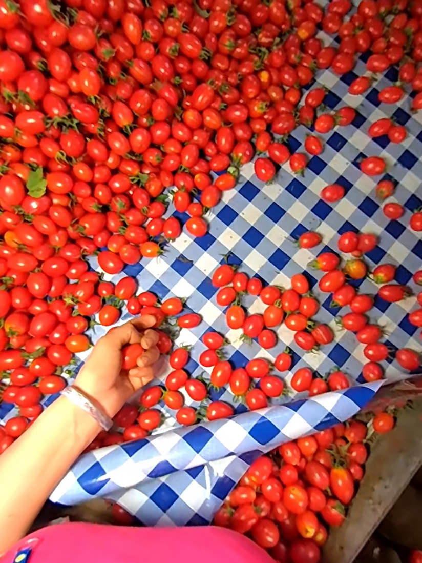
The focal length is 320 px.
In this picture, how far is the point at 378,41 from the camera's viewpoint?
0.496 meters

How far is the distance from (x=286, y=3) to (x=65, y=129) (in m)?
0.400

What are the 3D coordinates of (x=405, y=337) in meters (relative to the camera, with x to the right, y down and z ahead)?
(0.271, 0.078, 0.445)

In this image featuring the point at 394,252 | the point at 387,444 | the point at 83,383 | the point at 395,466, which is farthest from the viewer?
the point at 394,252

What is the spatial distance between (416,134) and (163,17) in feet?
1.317

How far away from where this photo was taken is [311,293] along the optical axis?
450 millimetres

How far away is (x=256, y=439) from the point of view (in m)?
0.331

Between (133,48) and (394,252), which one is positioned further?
(394,252)

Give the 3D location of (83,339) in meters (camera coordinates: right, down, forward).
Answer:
(-0.173, 0.078, 0.430)

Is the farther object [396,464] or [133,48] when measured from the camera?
[133,48]

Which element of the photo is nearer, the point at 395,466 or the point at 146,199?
the point at 395,466

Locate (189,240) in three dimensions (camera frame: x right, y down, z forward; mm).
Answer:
(-31, -59, 459)

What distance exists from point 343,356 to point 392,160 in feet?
0.990

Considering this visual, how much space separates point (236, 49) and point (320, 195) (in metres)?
0.241

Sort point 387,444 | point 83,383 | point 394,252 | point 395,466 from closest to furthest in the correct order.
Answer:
point 83,383
point 395,466
point 387,444
point 394,252

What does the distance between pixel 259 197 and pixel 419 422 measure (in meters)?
0.350

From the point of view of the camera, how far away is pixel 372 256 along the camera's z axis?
1.508ft

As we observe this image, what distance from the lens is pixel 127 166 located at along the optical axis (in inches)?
17.45

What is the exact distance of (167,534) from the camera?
0.280m

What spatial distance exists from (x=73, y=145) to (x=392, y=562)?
70.6 centimetres

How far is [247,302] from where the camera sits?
0.444 metres

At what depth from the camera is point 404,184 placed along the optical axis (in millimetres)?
478

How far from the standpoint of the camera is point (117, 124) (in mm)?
417
